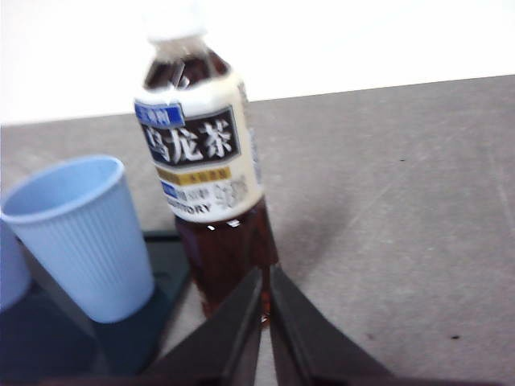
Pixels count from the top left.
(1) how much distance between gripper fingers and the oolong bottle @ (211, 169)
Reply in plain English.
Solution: The separation between the fingertips and the oolong bottle @ (211, 169) measures 8.5 cm.
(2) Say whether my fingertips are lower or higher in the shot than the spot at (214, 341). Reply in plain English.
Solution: In the shot, the fingertips appear higher than the spot at (214, 341).
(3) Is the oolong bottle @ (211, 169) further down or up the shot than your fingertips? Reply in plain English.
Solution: The oolong bottle @ (211, 169) is further up in the shot.
